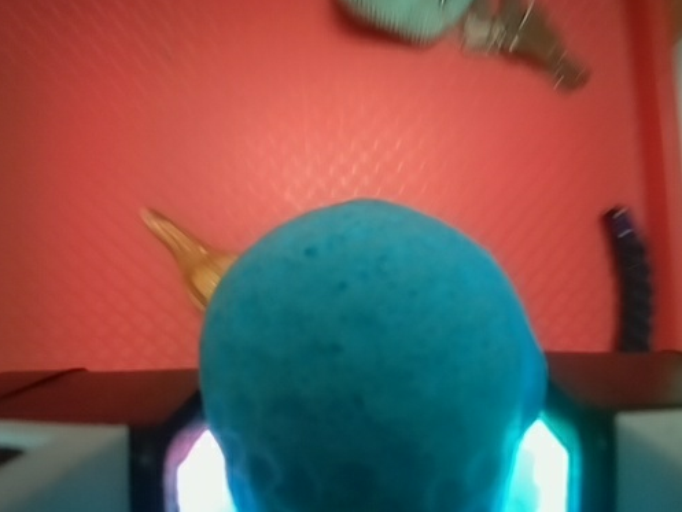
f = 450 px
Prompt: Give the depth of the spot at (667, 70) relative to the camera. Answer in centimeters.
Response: Approximately 22.4 cm

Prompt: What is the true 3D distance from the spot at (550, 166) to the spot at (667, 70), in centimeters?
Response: Approximately 8.3 cm

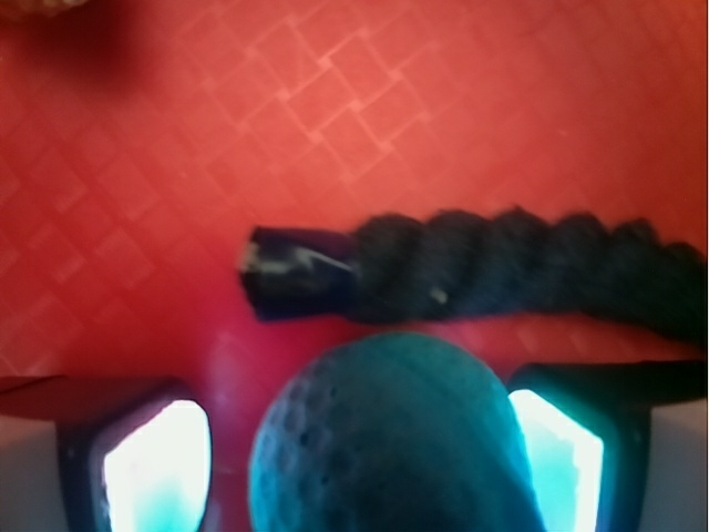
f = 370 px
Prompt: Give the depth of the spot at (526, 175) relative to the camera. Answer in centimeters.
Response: Approximately 8.0 cm

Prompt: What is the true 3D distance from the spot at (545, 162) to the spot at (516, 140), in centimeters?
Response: Approximately 0.8 cm

